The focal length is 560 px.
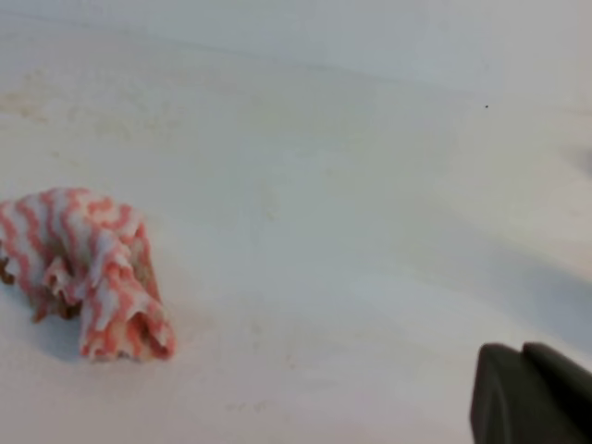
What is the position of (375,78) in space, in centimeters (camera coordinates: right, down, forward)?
(9.1, -16.4, 57.9)

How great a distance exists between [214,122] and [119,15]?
0.18m

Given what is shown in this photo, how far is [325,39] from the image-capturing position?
1.839ft

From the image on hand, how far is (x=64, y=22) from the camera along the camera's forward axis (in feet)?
1.75

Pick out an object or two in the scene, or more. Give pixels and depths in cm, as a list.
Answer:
- rag [88, 273]: 28.0 cm

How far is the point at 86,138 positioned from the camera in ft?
1.31

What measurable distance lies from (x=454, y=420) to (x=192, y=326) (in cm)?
14.3

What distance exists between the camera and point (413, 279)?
36.2cm

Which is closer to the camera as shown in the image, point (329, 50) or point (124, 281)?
point (124, 281)

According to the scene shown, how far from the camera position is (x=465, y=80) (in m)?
0.59

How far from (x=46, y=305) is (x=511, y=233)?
32.3 cm

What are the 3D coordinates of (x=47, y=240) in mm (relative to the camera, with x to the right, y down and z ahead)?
(-128, 1, 304)

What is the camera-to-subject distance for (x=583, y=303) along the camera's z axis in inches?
15.05

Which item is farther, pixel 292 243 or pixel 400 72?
pixel 400 72

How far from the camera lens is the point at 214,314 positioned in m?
0.30

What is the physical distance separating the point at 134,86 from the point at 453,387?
34.0cm

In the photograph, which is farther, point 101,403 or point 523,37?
point 523,37

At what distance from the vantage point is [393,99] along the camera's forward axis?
1.813 ft
